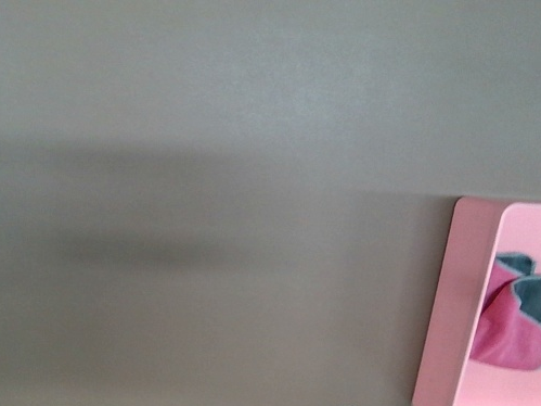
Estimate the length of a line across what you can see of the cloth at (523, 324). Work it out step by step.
Actual size ~ 13.1 cm
Endpoints: (512, 369), (537, 273)
Apparent size = sqrt((537 - 512)**2 + (369 - 273)**2) = 99 px
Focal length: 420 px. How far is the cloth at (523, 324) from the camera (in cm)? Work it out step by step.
Distance = focal length * actual size / apparent size = 420 * 13.1 / 99 = 55.6 cm
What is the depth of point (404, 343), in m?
0.561
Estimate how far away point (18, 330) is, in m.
0.526
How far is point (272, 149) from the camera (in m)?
0.475
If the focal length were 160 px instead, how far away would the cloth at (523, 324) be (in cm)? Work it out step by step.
Distance = focal length * actual size / apparent size = 160 * 13.1 / 99 = 21.2 cm
